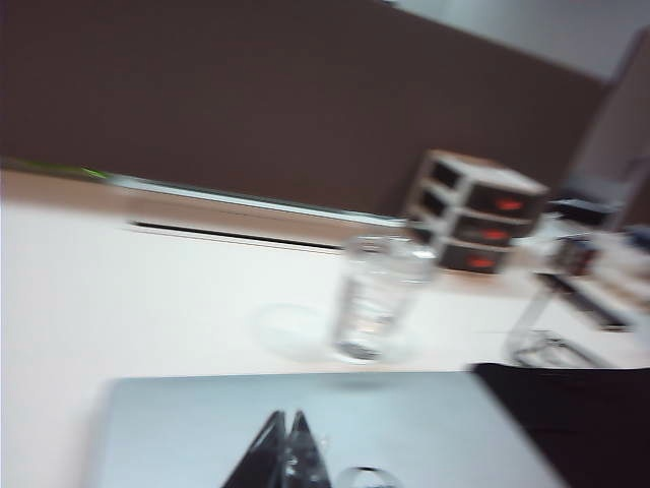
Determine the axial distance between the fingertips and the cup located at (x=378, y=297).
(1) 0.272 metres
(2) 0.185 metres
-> (1)
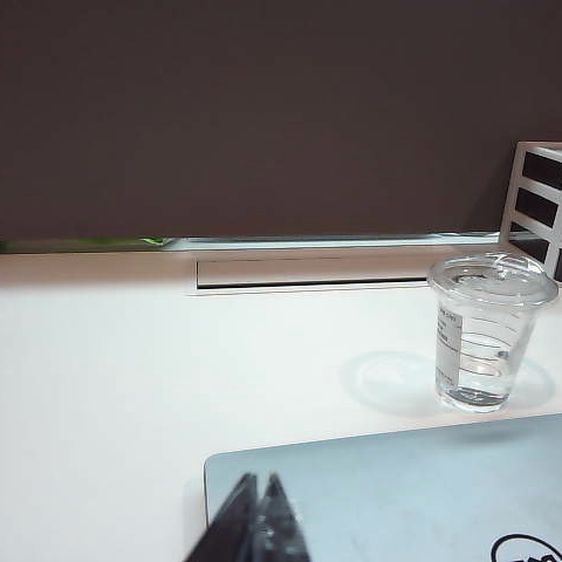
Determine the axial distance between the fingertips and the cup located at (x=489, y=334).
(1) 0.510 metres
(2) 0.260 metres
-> (2)
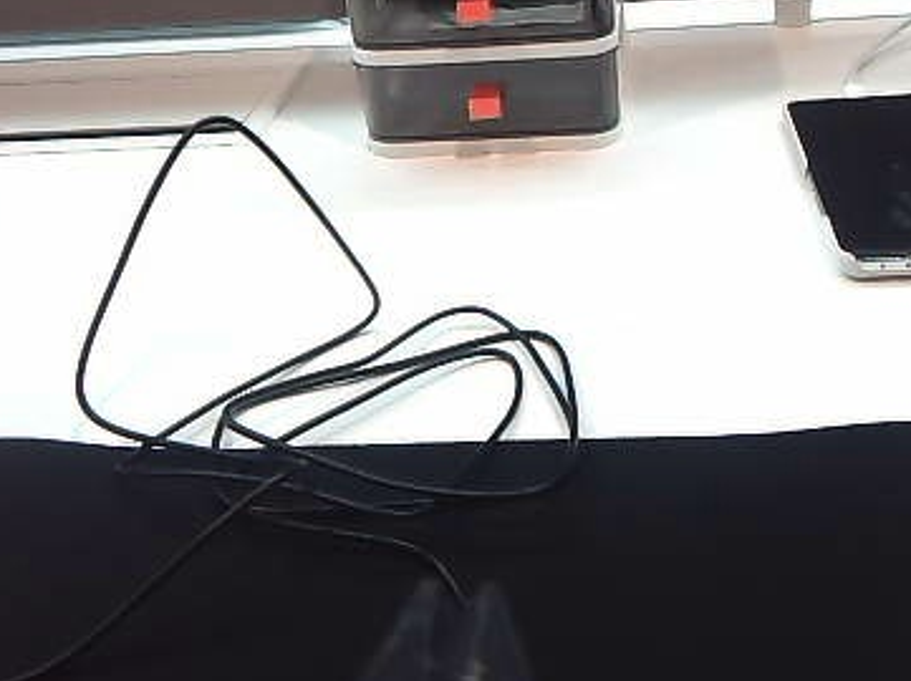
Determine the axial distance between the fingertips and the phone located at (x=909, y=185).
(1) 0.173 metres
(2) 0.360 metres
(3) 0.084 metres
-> (2)
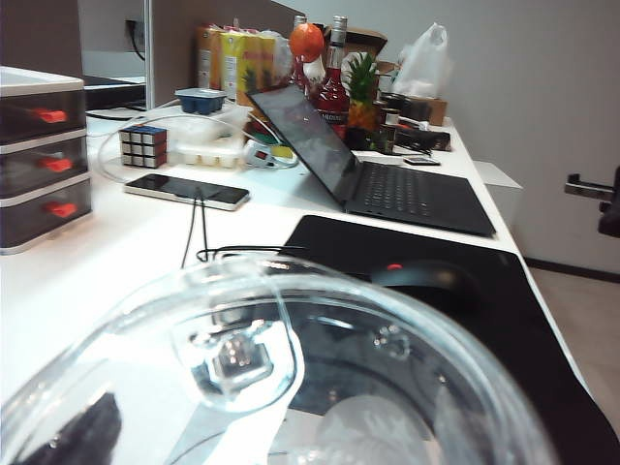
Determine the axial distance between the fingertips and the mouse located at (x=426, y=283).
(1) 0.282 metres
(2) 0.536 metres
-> (1)
